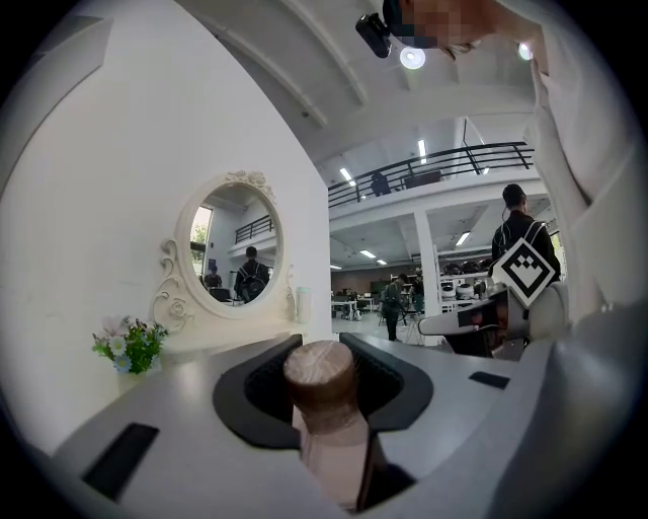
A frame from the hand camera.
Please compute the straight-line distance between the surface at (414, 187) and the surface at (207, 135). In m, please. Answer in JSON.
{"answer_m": 3.44}
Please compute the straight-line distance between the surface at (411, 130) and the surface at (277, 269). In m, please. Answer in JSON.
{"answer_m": 5.41}
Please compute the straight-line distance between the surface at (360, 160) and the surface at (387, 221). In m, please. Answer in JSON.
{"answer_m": 2.91}
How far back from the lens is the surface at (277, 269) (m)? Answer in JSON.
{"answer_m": 0.79}
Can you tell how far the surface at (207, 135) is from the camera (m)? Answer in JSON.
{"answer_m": 0.48}
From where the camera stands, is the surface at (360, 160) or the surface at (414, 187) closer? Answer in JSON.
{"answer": "surface at (414, 187)"}
